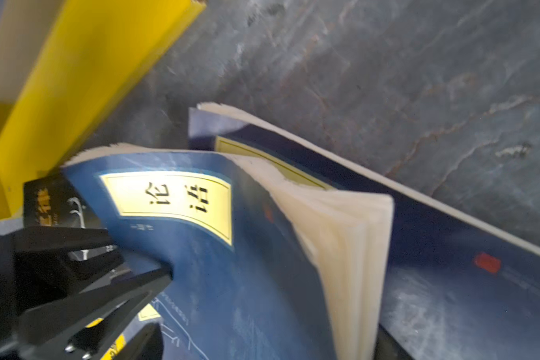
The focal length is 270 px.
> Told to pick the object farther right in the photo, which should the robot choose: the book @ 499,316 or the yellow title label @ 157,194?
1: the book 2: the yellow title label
1
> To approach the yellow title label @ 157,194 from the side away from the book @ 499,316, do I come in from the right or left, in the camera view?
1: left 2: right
1
